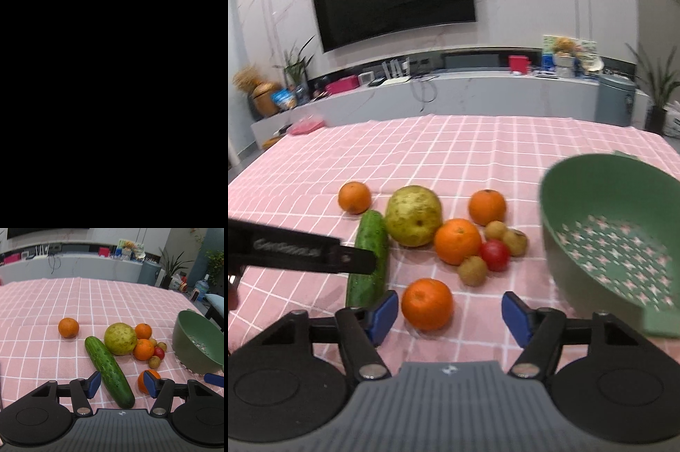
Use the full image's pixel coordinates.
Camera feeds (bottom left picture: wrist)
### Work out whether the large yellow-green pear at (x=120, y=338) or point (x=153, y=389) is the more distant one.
large yellow-green pear at (x=120, y=338)

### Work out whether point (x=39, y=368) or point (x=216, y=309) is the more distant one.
point (x=216, y=309)

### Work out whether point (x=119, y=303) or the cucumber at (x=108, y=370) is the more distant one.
point (x=119, y=303)

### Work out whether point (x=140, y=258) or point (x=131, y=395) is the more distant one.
point (x=140, y=258)

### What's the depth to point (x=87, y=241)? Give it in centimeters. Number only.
135.9

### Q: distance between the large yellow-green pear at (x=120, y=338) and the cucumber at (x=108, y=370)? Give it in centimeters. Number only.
6.0

